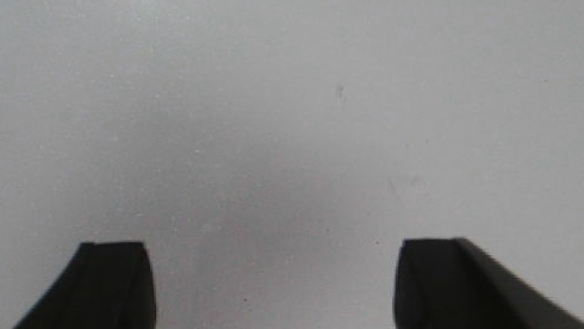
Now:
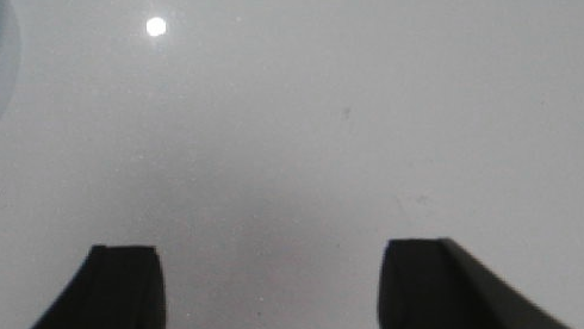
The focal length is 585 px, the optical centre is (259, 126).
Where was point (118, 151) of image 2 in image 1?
[99, 130]
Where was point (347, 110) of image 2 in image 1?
[341, 87]
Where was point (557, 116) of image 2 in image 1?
[559, 94]
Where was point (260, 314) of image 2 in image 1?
[248, 301]
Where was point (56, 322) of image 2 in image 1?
on the gripper
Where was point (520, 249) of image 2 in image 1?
[517, 234]
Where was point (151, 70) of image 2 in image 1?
[133, 43]
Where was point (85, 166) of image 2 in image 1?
[63, 145]
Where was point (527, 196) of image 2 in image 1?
[526, 178]
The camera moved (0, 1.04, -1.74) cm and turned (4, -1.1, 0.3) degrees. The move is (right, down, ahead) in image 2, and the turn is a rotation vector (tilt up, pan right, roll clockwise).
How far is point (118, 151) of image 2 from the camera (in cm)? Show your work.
In image 1: (99, 130)
Lens distortion: small
Without the rotation = (99, 130) rotated by (-4, 1.1, -0.3) degrees = (111, 172)
Disparity in y = 172 - 151 = 21 px
Pixels from centre = 172 - 126 = 46 px
Depth = (focal length * move down - pixels from centre * move ahead) / disparity = (585 * 1.04 - 46 * (-1.74)) / 21 = (608.4 - (-80.04)) / 21 = 688.44 / 21 = 32.8 cm
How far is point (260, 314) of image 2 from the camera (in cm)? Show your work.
In image 1: (248, 301)
Lens distortion: small
Without the rotation = (248, 301) rotated by (-4, 1.1, -0.3) degrees = (260, 347)
Disparity in y = 347 - 314 = 33 px
Pixels from centre = 347 - 126 = 221 px
Depth = (focal length * move down - pixels from centre * move ahead) / disparity = (585 * 1.04 - 221 * (-1.74)) / 33 = (608.4 - (-384.54)) / 33 = 992.94 / 33 = 30.1 cm
